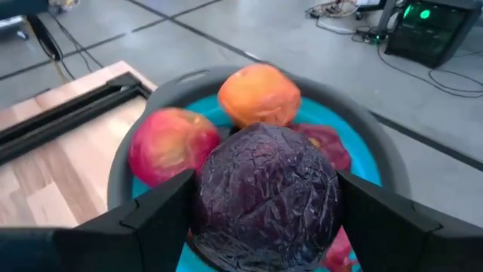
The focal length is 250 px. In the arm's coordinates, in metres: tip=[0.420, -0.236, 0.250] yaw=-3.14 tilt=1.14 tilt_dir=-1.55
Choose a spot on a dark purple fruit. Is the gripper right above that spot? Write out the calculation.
Dark purple fruit: pixel (219, 197)
Spot straight below the gripper: (265, 180)
Gap right in the picture ~ -0.018 m
Gap up in the picture ~ -0.019 m
Picture right, in the arm's axes = (cos(yaw), sin(yaw)) = (cos(-3.14), sin(-3.14)) = (-1.000, -0.002)
Picture up, in the arm's axes = (-sin(yaw), cos(yaw)) = (0.002, -1.000)
Move = gap right * picture right + gap up * picture up = -0.018 * (-1.000, -0.002) + (-0.019) * (0.002, -1.000) = (0.018, 0.019) m
New position = tip + move = (0.420, -0.236) + (0.018, 0.019) = (0.438, -0.217) m
Distance to move = sqrt(0.018**2 + 0.019**2) = 0.026 m
Lined up (within 0.02 m)? 0.026 >= 0.02, so no
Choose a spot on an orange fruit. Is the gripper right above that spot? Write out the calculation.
Orange fruit: pixel (259, 95)
Spot straight below the gripper: (265, 180)
Gap right in the picture ~ 0.001 m
Gap up in the picture ~ 0.077 m
Picture right, in the arm's axes = (cos(yaw), sin(yaw)) = (cos(-3.14), sin(-3.14)) = (-1.000, -0.002)
Picture up, in the arm's axes = (-sin(yaw), cos(yaw)) = (0.002, -1.000)
Move = gap right * picture right + gap up * picture up = 0.001 * (-1.000, -0.002) + 0.077 * (0.002, -1.000) = (-0.001, -0.077) m
New position = tip + move = (0.420, -0.236) + (-0.001, -0.077) = (0.419, -0.313) m
Distance to move = sqrt((-0.001)**2 + (-0.077)**2) = 0.077 m
Lined up (within 0.02 m)? 0.077 >= 0.02, so no
